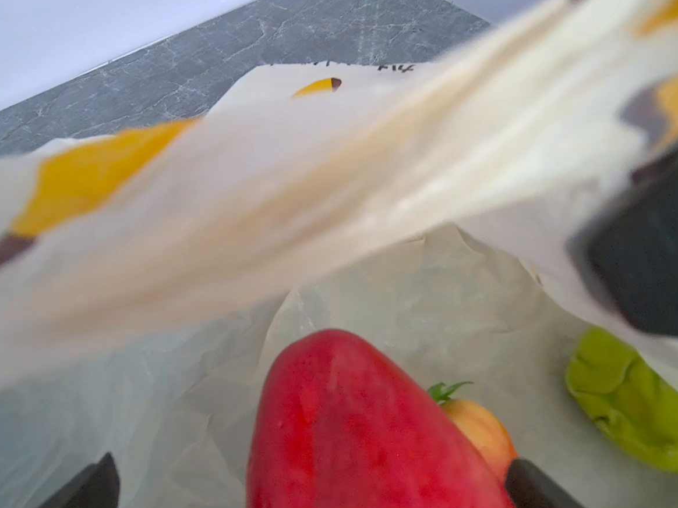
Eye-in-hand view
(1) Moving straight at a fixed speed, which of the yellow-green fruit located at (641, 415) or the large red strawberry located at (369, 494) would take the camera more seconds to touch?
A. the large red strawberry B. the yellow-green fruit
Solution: B. the yellow-green fruit
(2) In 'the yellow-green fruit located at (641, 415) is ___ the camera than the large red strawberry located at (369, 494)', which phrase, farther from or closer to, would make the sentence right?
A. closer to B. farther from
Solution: B. farther from
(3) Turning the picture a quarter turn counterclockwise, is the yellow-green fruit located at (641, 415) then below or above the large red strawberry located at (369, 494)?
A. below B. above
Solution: B. above
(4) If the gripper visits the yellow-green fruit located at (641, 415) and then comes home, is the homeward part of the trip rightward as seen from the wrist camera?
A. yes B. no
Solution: B. no
